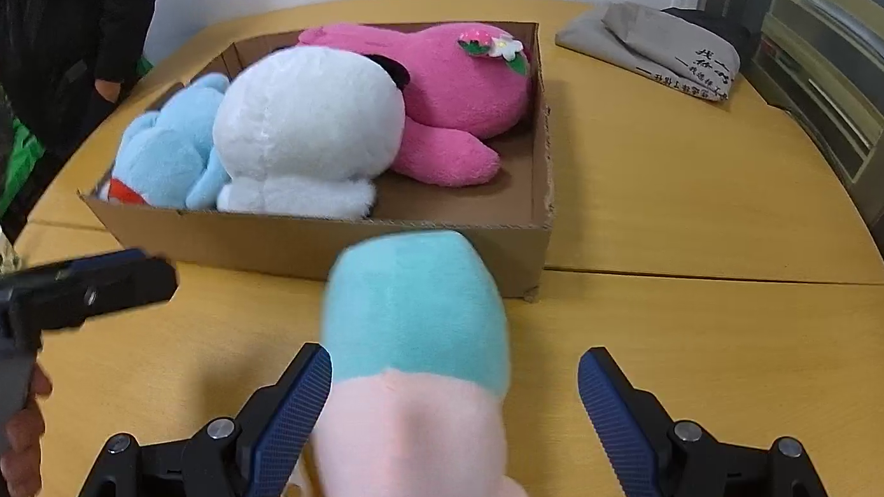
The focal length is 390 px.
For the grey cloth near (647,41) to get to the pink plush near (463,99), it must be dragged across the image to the left.
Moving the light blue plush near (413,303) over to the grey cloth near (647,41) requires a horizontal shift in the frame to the right.
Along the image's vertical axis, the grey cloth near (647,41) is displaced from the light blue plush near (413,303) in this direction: up.
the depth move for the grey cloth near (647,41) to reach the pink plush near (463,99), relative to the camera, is closer
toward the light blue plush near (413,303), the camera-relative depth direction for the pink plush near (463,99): closer
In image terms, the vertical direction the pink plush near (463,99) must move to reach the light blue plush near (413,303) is down.
